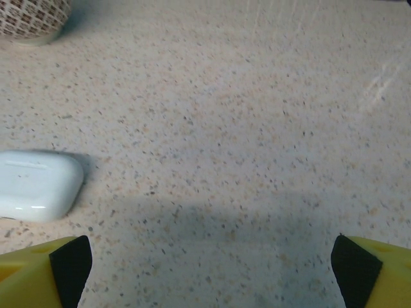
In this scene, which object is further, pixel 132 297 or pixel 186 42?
pixel 186 42

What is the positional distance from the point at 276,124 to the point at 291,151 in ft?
0.094

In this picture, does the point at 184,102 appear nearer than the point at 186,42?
Yes

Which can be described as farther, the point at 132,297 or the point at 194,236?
the point at 194,236

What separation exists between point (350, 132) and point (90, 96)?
227mm

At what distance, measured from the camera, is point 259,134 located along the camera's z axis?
0.672 ft

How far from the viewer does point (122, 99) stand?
0.221 metres

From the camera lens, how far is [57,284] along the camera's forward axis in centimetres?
7.5

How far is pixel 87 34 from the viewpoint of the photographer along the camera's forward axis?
278 millimetres

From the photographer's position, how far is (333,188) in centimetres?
17.9

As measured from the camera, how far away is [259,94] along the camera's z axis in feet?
0.767

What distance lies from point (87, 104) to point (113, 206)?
10.2 centimetres

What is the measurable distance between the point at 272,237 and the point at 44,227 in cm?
14.1

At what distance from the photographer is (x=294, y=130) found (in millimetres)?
210

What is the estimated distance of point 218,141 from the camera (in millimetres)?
199

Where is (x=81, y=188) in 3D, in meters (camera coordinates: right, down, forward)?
(-0.084, 0.022, 0.169)

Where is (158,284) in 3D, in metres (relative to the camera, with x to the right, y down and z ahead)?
(-0.026, 0.070, 0.138)
